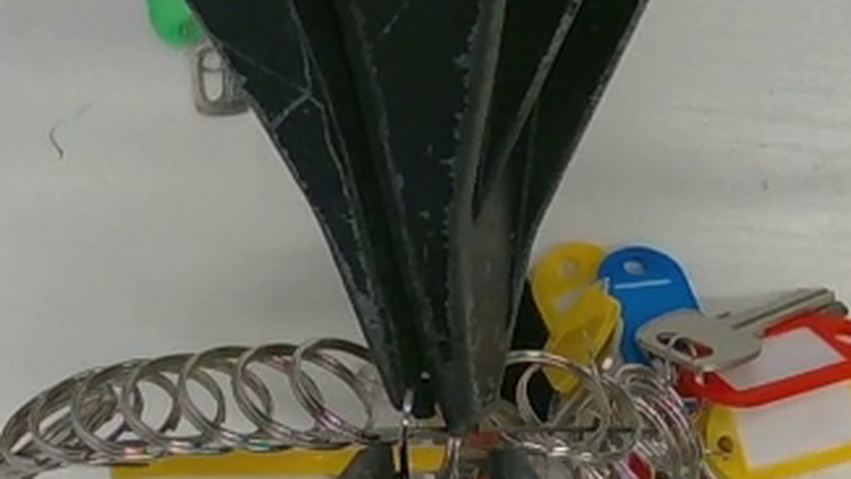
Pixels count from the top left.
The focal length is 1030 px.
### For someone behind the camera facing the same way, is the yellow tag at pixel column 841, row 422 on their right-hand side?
Yes.

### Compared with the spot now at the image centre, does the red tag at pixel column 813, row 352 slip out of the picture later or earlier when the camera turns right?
Later.

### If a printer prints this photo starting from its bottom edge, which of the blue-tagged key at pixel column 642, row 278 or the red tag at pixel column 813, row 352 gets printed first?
The red tag.

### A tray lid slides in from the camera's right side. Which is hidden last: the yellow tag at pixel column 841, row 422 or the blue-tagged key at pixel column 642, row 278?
The blue-tagged key.

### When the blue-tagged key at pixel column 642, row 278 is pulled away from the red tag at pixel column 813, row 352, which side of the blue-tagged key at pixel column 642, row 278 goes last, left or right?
Right.

